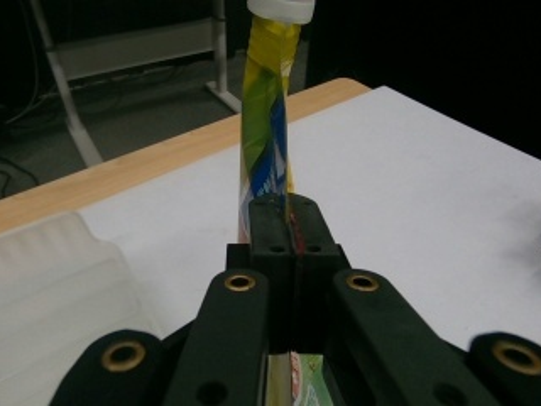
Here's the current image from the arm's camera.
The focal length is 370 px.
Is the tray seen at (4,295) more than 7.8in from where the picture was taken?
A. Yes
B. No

A

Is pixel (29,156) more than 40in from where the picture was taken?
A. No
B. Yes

B

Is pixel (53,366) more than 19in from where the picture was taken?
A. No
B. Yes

A

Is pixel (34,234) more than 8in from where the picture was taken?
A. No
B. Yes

B

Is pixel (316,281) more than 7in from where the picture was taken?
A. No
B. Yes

A

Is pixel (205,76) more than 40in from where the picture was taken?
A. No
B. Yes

B

